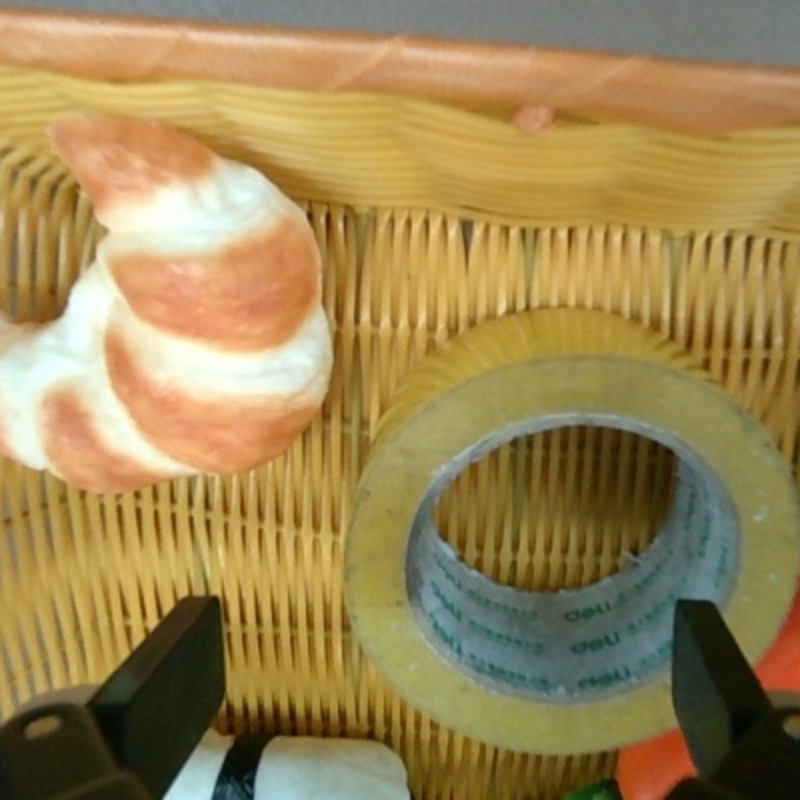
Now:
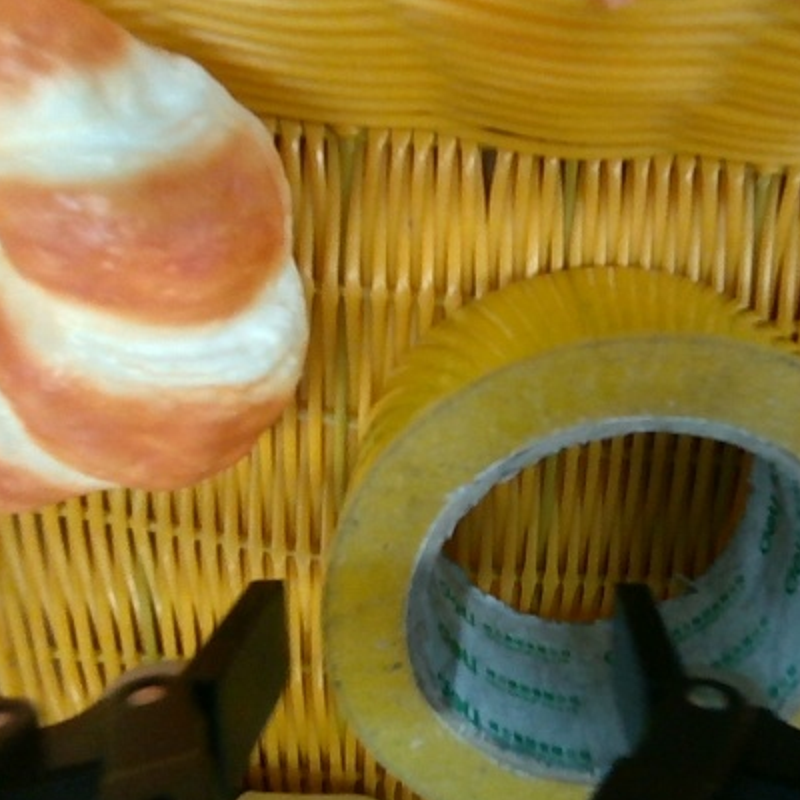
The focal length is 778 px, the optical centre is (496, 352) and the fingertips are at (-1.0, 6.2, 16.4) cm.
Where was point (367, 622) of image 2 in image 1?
[376, 569]
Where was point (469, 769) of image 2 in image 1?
[453, 687]
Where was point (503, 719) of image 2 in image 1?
[480, 653]
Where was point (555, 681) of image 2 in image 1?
[523, 632]
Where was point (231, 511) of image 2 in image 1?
[270, 501]
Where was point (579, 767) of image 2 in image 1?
[538, 689]
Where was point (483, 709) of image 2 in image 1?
[464, 644]
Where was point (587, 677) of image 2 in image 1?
[549, 630]
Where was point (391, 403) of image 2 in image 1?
[394, 413]
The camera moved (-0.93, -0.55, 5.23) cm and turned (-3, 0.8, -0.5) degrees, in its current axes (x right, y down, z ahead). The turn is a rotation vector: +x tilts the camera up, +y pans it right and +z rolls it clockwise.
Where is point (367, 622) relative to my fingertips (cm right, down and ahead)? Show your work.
Match in image 1: (376, 569)
Lens distortion: small
With the camera's turn undone = (376, 569) rotated by (3, -0.8, 0.5) degrees = (365, 525)
Shift in y = 525 - 622 = -97 px
Pixels from centre = 525 - 352 = 173 px
Depth = (focal length * move down - pixels from centre * move ahead) / shift = (778 * (-0.55) - 173 * 5.23) / (-97) = (-427.9 - 904.79) / (-97) = -1332.69 / (-97) = 13.7 cm
Right of the camera = (x - centre x) * depth / focal length = (367 - 496) * 13.7 / 778 = -2.3 cm
Down from the camera = (y - centre y) * depth / focal length = (622 - 352) * 13.7 / 778 = 4.8 cm
From the fingertips = (right, down, depth) - fingertips = (-2.3, 4.8, 13.7) - (-1.0, 6.2, 16.4) = (-1.3, -1.4, -2.7) cm
Between the fingers? maybe
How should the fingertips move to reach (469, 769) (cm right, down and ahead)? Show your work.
Match in image 1: (453, 687)
Lens distortion: small
With the camera's turn undone = (453, 687) rotated by (3, -0.8, 0.5) degrees = (440, 640)
Shift in y = 640 - 769 = -129 px
Pixels from centre = 640 - 352 = 288 px
Depth = (focal length * move down - pixels from centre * move ahead) / shift = (778 * (-0.55) - 288 * 5.23) / (-129) = (-427.9 - 1506.24) / (-129) = -1934.14 / (-129) = 15.0 cm
Right of the camera = (x - centre x) * depth / focal length = (469 - 496) * 15.0 / 778 = -0.5 cm
Down from the camera = (y - centre y) * depth / focal length = (769 - 352) * 15.0 / 778 = 8.0 cm
From the fingertips = (right, down, depth) - fingertips = (-0.5, 8.0, 15.0) - (-1.0, 6.2, 16.4) = (0.5, 1.8, -1.4) cm
Between the fingers? maybe
